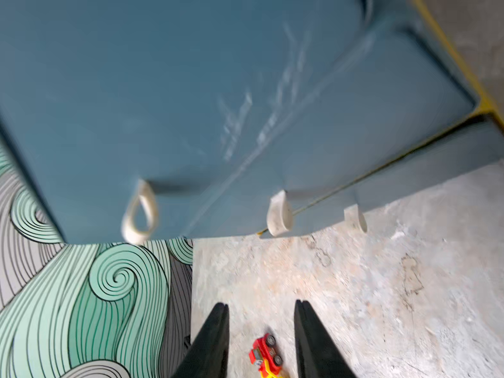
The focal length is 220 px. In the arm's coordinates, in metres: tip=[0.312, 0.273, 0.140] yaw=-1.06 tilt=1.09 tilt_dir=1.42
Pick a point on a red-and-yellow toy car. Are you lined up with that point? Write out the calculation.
Red-and-yellow toy car: pixel (266, 353)
Spot straight below the gripper: (402, 272)
Gap right in the image ≈ -0.161 m
Gap up in the image ≈ -0.128 m
Image right, in the arm's axes = (cos(yaw), sin(yaw)) = (cos(-1.06), sin(-1.06)) = (0.489, -0.872)
Image up, in the arm's axes = (-sin(yaw), cos(yaw)) = (0.872, 0.489)
Move = gap right × image right + gap up × image up = -0.161 × (0.489, -0.872) + (-0.128) × (0.872, 0.489) = (-0.190, 0.078) m
New position = tip + move = (0.312, 0.273) + (-0.190, 0.078) = (0.122, 0.351) m
Distance to move = √((-0.190)² + 0.078²) = 0.205 m
Lined up (within 0.02 m)? 0.205 ≥ 0.02, so no
